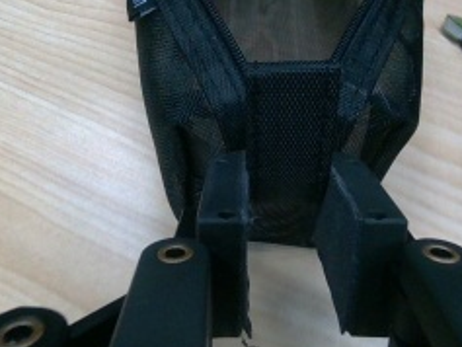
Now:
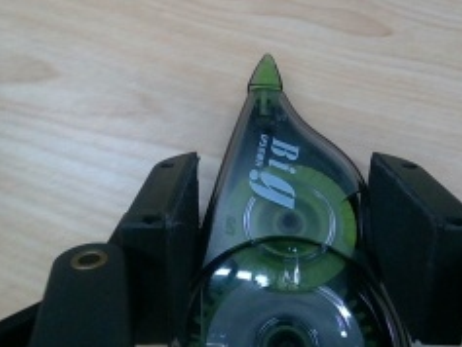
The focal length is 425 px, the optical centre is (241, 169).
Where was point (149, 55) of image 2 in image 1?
[447, 4]
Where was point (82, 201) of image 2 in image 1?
[445, 53]
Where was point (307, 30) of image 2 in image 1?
out of view
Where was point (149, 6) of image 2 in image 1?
out of view
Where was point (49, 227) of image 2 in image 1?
[434, 60]
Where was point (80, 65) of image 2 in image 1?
hidden
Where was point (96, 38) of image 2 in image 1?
out of view
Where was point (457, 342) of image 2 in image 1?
on the gripper
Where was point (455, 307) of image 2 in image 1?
on the gripper
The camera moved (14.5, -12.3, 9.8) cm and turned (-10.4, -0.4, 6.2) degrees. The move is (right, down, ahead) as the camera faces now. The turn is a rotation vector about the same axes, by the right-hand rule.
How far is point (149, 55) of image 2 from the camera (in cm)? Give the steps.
In image 1: (447, 4)
Lens distortion: small
Corrected for the turn = (447, 4) rotated by (10.4, 0.4, -6.2) degrees = (446, -118)
Parallax in x = 446 − 149 = 297 px
Pixels from centre = 446 − 241 = 205 px
Depth = (focal length × move right − pixels from centre × move ahead) ÷ parallax = (425 × 14.5 − 205 × 9.8) ÷ 297 = (6162.5 − 2009) ÷ 297 = 4153.5 ÷ 297 = 14.0 cm
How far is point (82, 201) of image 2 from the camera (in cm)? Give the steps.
In image 1: (445, 53)
Lens distortion: small
Corrected for the turn = (445, 53) rotated by (10.4, 0.4, -6.2) degrees = (445, -60)
Parallax in x = 445 − 82 = 363 px
Pixels from centre = 445 − 241 = 204 px
Depth = (focal length × move right − pixels from centre × move ahead) ÷ parallax = (425 × 14.5 − 204 × 9.8) ÷ 363 = (6162.5 − 1999.2) ÷ 363 = 4163.3 ÷ 363 = 11.5 cm
